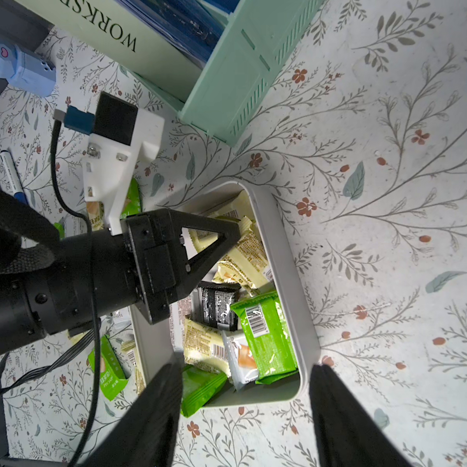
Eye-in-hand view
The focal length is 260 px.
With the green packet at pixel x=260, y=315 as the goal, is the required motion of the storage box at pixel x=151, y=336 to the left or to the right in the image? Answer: right
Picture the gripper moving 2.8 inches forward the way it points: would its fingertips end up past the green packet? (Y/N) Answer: N
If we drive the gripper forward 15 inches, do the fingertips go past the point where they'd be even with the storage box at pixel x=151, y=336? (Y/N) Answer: Y
